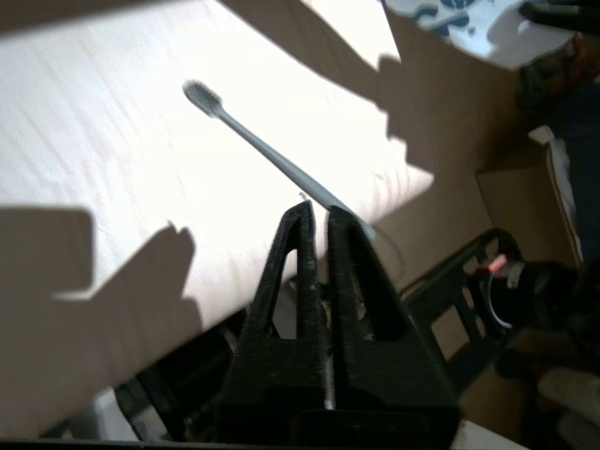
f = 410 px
Judging by depth only, is the spot at <321, 122> nearer to the viewer than the spot at <17, 203>?
Answer:
No
Between the spot at <320, 74> and the spot at <139, 310>, what's closest to the camera?
Answer:
The spot at <139, 310> is closest.
The spot at <115, 240> to the spot at <320, 74>, how far?
Answer:
Around 19.4 cm, point to point.
I wonder if the spot at <350, 105> is further away from the camera than the spot at <115, 240>.
Answer:
Yes
the depth at the spot at <540, 95>?
Answer:
That's 170.7 cm.
